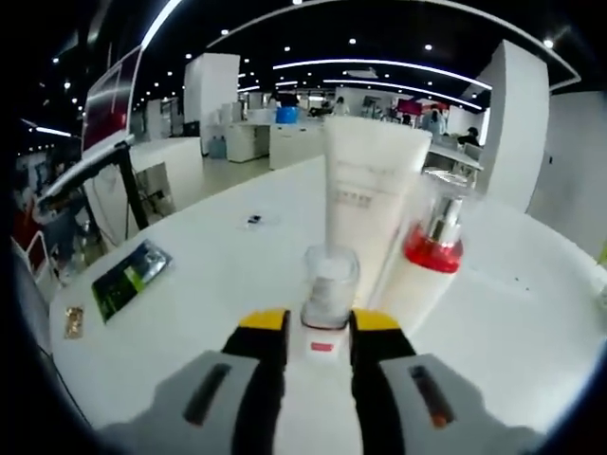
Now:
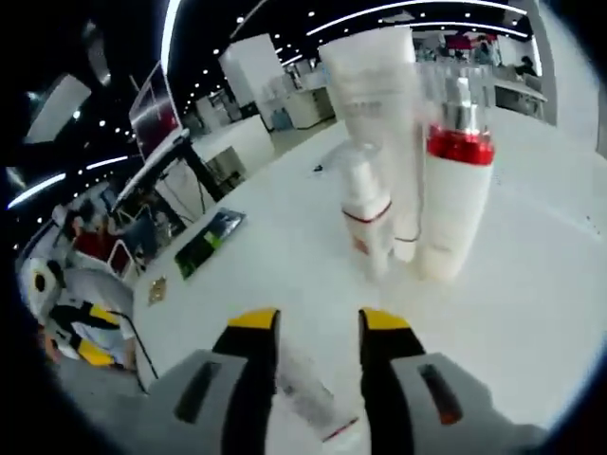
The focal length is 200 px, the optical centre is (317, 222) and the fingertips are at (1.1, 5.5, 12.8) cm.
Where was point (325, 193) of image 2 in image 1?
[260, 252]
